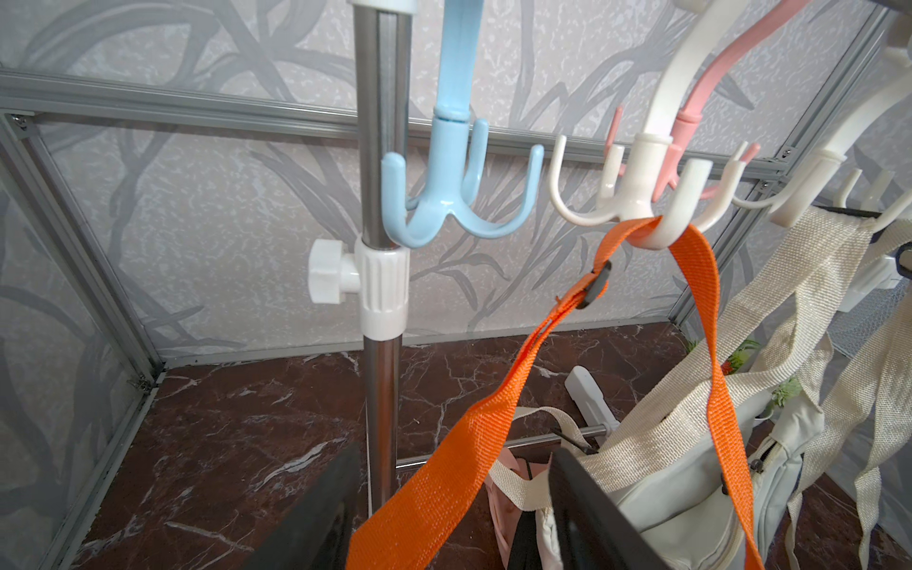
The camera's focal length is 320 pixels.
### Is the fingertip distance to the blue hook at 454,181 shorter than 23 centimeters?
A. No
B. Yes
B.

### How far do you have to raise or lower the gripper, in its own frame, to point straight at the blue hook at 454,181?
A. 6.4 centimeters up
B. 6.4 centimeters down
A.

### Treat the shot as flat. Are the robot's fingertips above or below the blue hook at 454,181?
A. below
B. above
A.

